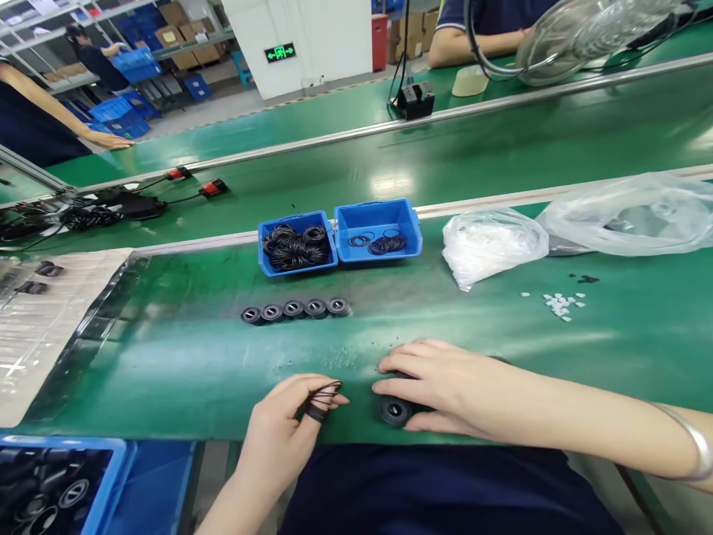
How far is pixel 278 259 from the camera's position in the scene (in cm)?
35.5

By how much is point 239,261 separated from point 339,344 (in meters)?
0.275

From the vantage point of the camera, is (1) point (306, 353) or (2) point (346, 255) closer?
(1) point (306, 353)

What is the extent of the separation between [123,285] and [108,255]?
3.35 inches

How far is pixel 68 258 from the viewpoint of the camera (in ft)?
1.368

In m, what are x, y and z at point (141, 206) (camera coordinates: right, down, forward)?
(-0.534, -0.203, 0.510)

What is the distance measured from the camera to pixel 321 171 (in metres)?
0.631

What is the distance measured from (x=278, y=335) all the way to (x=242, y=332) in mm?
63

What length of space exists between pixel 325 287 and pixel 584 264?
0.359 meters

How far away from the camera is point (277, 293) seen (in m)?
0.378

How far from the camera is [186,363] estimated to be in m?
0.316

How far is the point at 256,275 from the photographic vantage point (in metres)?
0.403

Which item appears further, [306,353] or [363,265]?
[363,265]

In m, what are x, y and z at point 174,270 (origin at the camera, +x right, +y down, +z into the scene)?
(-0.376, 0.009, 0.432)

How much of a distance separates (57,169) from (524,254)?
6.524 ft

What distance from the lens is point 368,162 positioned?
648mm

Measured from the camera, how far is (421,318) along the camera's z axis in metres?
0.342

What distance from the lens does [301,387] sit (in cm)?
23.4

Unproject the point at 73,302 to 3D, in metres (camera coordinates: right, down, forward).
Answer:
(-0.511, 0.085, 0.348)

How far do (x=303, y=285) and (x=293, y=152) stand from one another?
54.7cm
